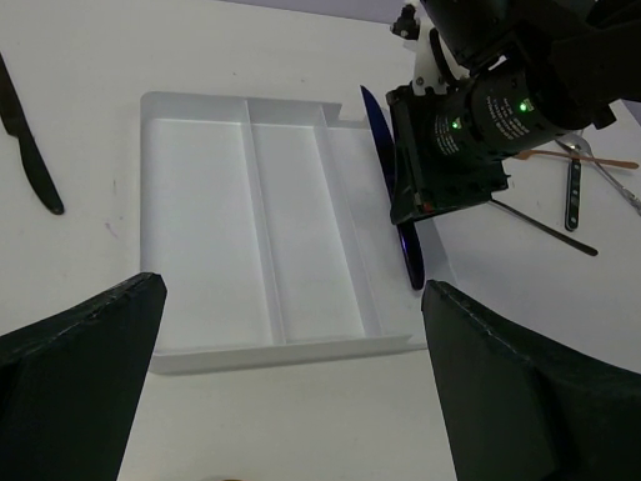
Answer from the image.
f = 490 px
**Question:** The surface at (x=479, y=230) from the surface at (x=289, y=89), distance in cm? Tell me briefly.
**Answer:** My estimate is 26.5cm.

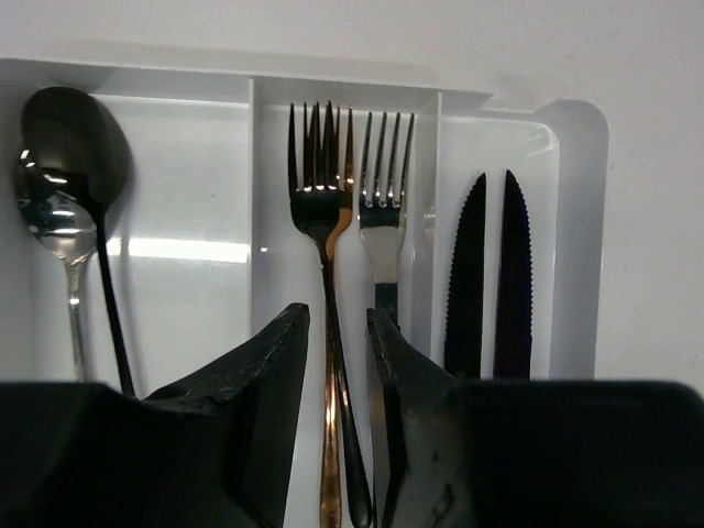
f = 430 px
**Question:** The surface at (x=426, y=217) from the surface at (x=218, y=400), distance in cm? Tell me briefly.
**Answer:** My estimate is 15.9cm.

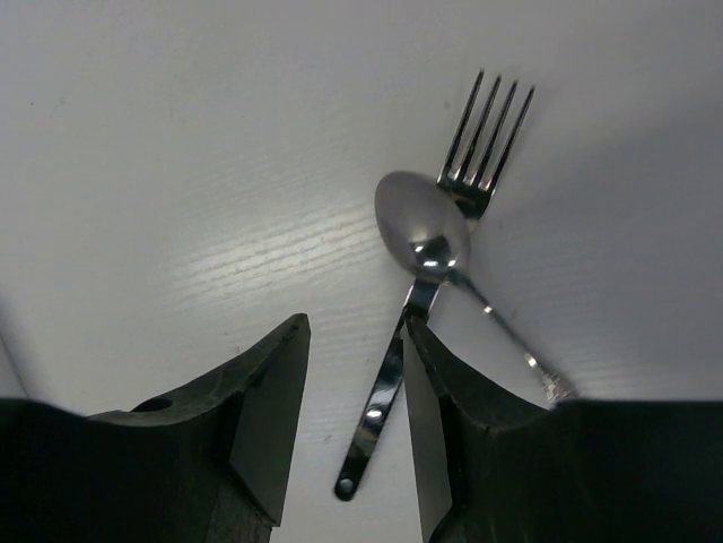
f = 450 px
**Question:** The surface at (x=394, y=248) from the surface at (x=594, y=321), distance in cm? Tell me briefly.
**Answer:** My estimate is 9.3cm.

